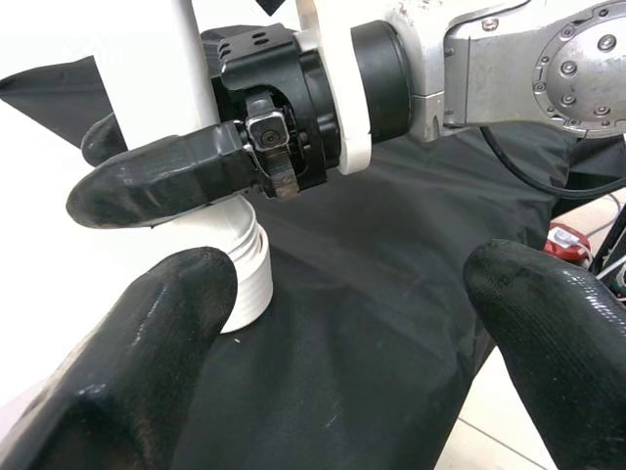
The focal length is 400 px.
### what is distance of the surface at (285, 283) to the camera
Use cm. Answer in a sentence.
The depth of the surface at (285, 283) is 23.6 cm.

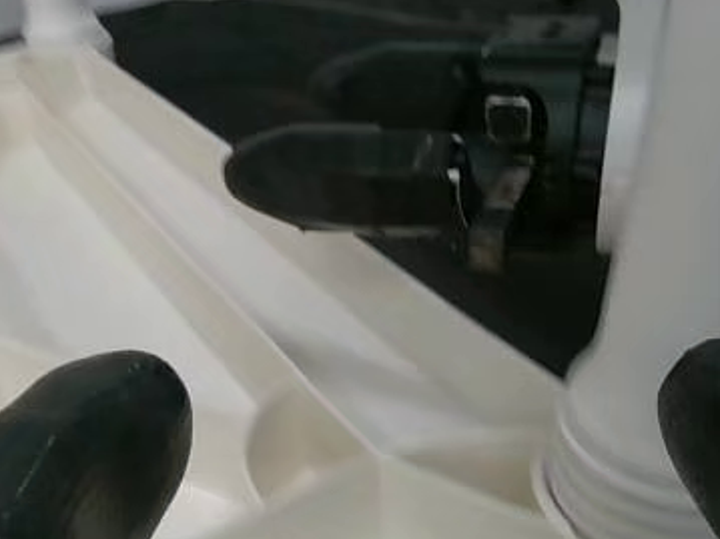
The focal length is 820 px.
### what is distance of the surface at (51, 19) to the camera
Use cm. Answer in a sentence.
The depth of the surface at (51, 19) is 53.4 cm.

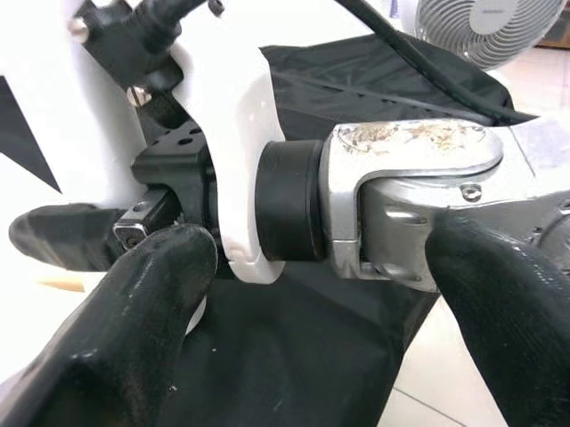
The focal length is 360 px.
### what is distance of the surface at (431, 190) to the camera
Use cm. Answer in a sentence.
The depth of the surface at (431, 190) is 10.6 cm.

